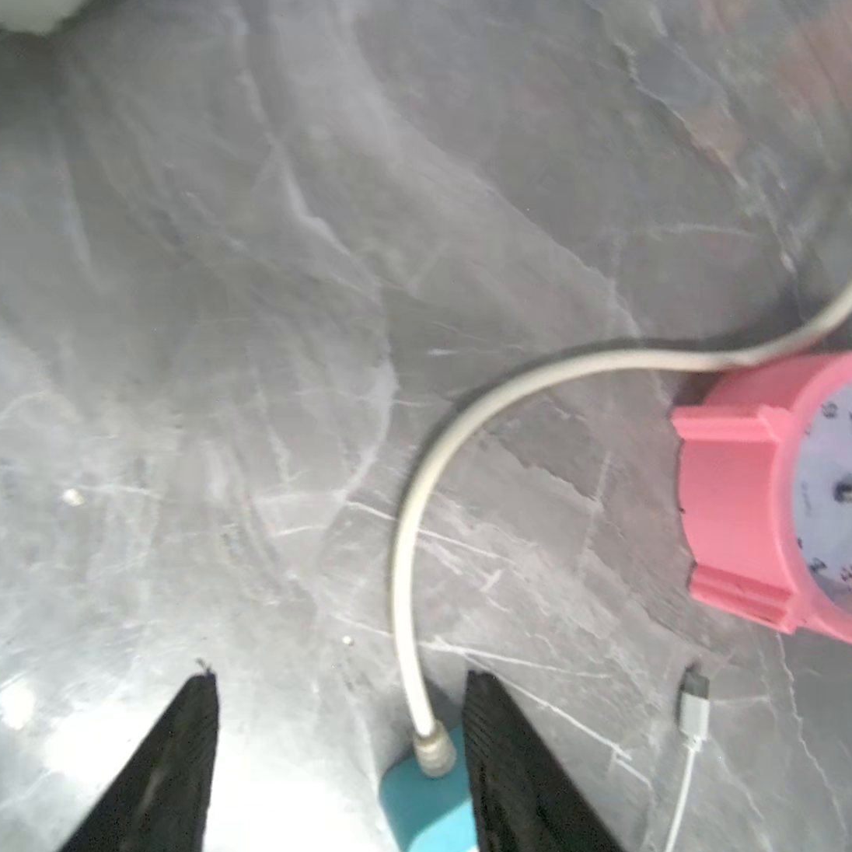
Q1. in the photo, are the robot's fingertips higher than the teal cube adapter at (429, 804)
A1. Yes

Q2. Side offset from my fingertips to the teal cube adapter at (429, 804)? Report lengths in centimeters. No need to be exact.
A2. Right: 3 centimeters

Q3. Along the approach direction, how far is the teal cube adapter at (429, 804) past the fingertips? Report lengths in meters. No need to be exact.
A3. 0.03 meters

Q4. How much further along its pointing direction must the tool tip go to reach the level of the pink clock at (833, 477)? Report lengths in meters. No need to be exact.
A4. 0.10 meters

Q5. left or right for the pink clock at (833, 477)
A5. Right

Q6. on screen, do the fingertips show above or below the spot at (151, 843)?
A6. Above

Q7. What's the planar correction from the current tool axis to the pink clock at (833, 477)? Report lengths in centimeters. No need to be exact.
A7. Right: 18 centimeters, down: 2 centimeters

